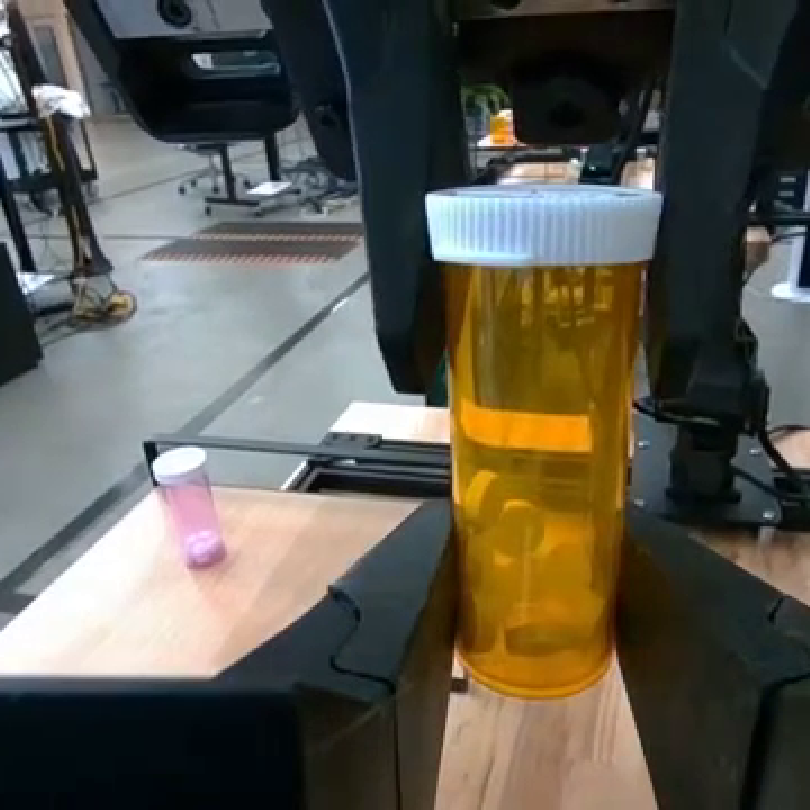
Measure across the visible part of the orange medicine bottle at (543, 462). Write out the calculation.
True size ≈ 6.3 cm
Opposite edges: (543, 190), (543, 698)
Apparent size = 698 - 190 = 508 px
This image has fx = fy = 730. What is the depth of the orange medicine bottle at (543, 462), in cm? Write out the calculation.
Distance = focal length * true size / apparent size = 730 * 6.3 / 508 = 9.1 cm
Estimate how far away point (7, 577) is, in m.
1.927
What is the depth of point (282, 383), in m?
2.911
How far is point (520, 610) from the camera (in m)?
0.091
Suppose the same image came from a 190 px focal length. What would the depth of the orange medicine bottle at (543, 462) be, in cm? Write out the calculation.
Distance = focal length * true size / apparent size = 190 * 6.3 / 508 = 2.4 cm
